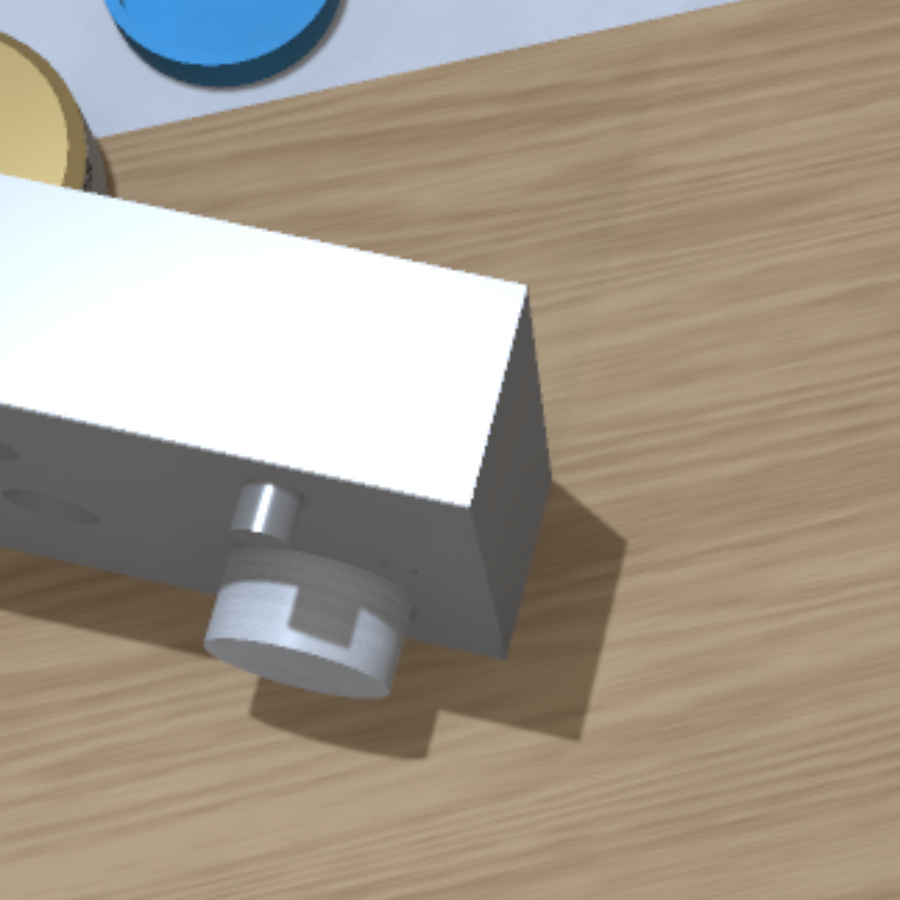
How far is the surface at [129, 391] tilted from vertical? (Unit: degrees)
About 90 degrees.

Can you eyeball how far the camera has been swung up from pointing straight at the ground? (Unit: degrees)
About 19 degrees.

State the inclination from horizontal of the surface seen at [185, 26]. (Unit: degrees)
About 0 degrees.

